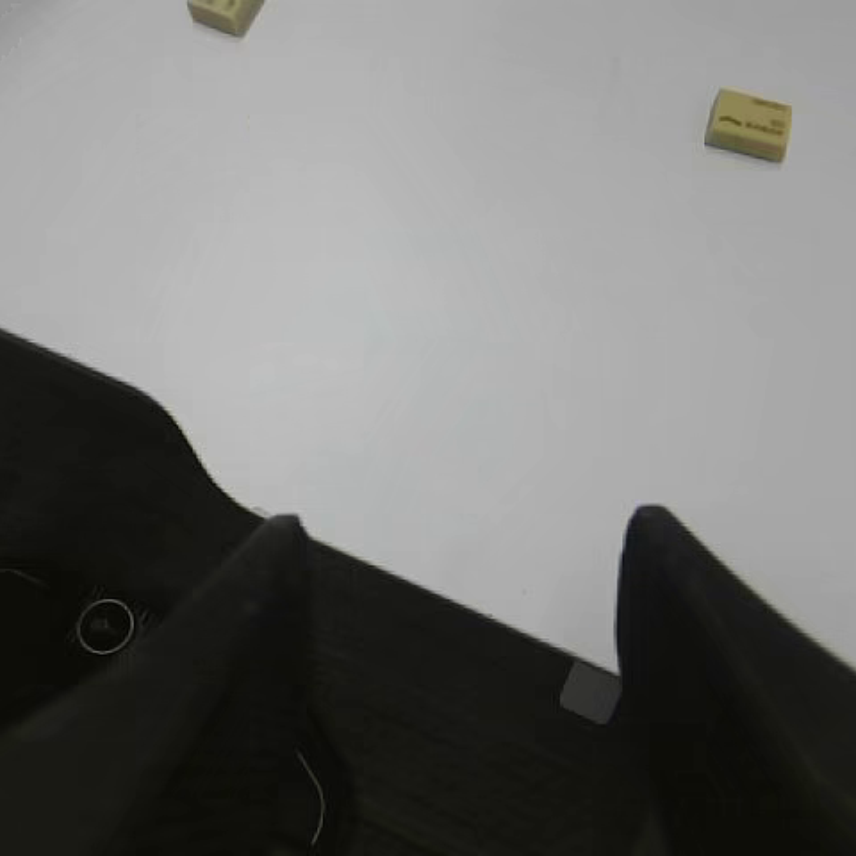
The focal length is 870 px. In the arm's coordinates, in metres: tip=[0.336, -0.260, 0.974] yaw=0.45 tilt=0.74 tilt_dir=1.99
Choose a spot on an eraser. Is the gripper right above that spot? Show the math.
Eraser: pixel (746, 123)
Going straight down, the gripper lands at: (438, 666)
Error right in the picture ≈ 0.123 m
Error up in the picture ≈ 0.202 m
Picture right, in the arm's axes = (cos(yaw), sin(yaw)) = (cos(0.45), sin(0.45)) = (0.900, 0.435)
Picture up, in the arm's axes = (-sin(yaw), cos(yaw)) = (-0.435, 0.900)
Move = error right * picture right + error up * picture up = 0.123 * (0.900, 0.435) + 0.202 * (-0.435, 0.900) = (0.023, 0.235) m
Target = tip + move = (0.336, -0.260) + (0.023, 0.235) = (0.359, -0.025) m
Length of the move = sqrt(0.023^2 + 0.235^2) = 0.236 m
Lined up (within 0.02 m)? 0.236 >= 0.02, so no
